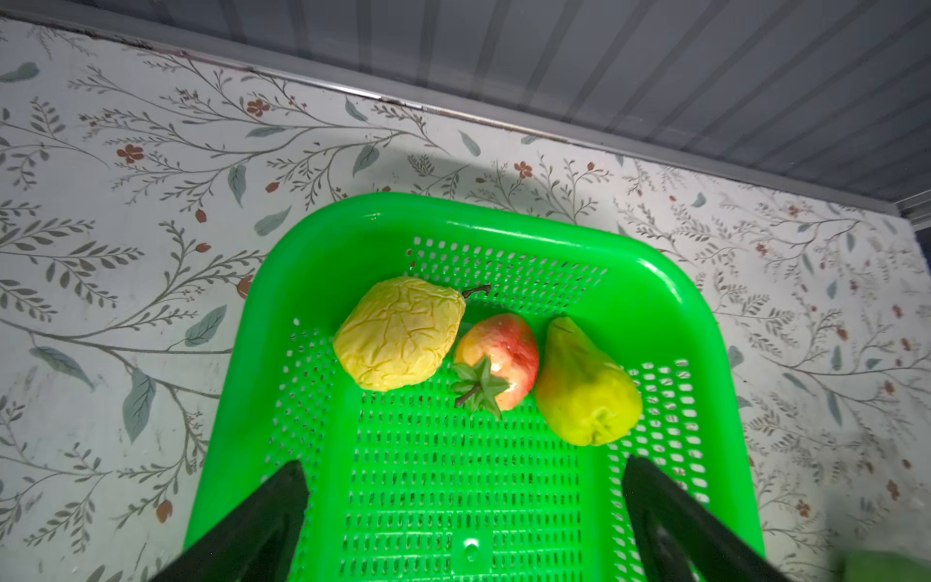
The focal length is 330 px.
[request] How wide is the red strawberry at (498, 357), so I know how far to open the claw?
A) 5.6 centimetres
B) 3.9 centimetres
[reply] A
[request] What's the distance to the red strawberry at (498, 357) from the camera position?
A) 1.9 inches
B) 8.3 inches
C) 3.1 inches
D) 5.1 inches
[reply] B
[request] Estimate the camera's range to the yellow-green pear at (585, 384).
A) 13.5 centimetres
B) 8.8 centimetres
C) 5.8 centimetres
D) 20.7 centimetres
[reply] D
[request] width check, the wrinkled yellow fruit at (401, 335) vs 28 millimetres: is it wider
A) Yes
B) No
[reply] A
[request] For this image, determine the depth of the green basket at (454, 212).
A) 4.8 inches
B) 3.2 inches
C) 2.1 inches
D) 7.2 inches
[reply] D
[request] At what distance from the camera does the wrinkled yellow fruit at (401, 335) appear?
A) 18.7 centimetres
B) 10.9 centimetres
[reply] A
